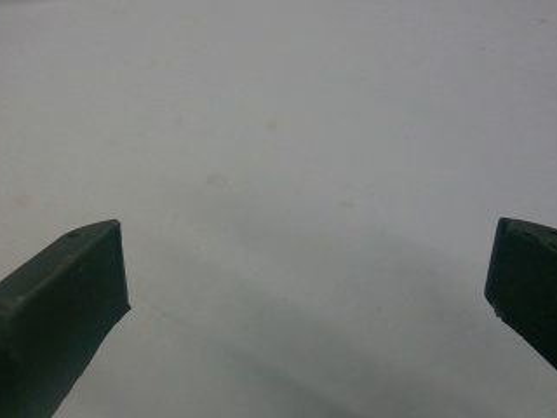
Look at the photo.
what's the real distance point x=458, y=281 to point x=206, y=49
In cm, please.
=> Straight line: 18.9 centimeters.
How far does the camera sit from point x=206, y=49 (cm)?
=> I'd estimate 23.0 centimeters.
Checking: how far is point x=359, y=258 from my camera right now (cm)?
=> Roughly 14.4 centimeters from the viewpoint.
For this image, determine the depth of point x=308, y=173. In cm, please.
=> Roughly 16.9 centimeters.
quick q: point x=458, y=281 farther from cam than point x=523, y=317? True or false?
=> true
So how far away from us is point x=148, y=96 in this picture (cm)?
=> That's 20.4 centimeters.
What's the z-distance of point x=46, y=110 from the camera (cm)?
=> 20.0 centimeters.
